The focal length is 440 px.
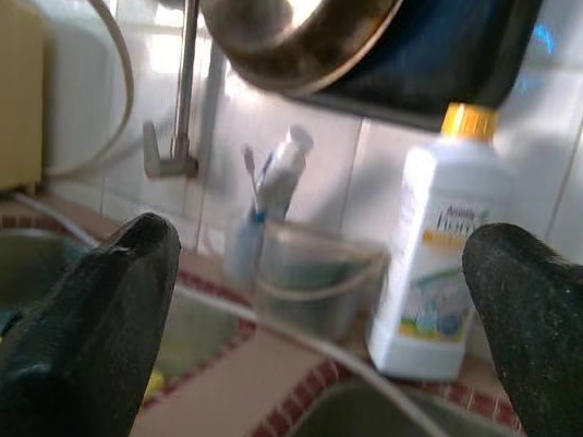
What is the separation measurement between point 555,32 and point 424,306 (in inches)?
10.00

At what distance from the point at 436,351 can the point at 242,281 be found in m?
0.209

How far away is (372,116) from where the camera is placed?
443mm

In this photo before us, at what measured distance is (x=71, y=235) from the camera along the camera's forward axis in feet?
1.863

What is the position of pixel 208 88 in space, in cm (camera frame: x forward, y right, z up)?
(53.5, -10.4, 16.1)

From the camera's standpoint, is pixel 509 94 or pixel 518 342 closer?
pixel 518 342

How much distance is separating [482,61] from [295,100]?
0.193m

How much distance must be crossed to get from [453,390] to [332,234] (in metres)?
0.180

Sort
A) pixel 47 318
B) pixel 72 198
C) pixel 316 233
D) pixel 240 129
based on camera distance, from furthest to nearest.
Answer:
pixel 72 198
pixel 240 129
pixel 316 233
pixel 47 318

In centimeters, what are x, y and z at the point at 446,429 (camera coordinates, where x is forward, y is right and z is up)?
(36.0, 12.6, -17.2)

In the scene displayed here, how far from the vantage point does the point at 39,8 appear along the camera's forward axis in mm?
656

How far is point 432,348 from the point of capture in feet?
1.176

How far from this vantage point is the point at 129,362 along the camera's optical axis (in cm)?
7.2

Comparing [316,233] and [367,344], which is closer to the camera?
[367,344]

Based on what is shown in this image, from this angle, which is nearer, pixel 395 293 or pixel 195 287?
pixel 395 293

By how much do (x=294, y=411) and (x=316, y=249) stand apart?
0.131 m

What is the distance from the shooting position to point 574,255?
1.247 feet

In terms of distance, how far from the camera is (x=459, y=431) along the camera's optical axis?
35.5 cm

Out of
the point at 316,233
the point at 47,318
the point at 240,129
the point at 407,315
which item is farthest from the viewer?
the point at 240,129

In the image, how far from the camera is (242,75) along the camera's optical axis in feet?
1.583

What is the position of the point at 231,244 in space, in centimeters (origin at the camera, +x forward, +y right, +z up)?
(47.5, -6.7, -2.8)

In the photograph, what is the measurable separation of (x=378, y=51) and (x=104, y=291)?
1.201 feet

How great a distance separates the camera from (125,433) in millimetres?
74
